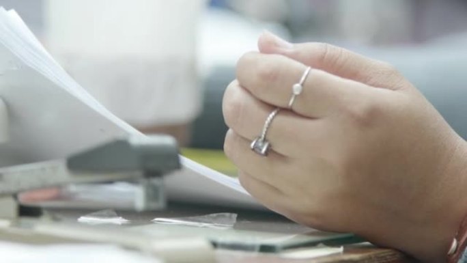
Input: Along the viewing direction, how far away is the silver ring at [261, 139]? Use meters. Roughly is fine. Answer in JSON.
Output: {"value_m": 0.56}
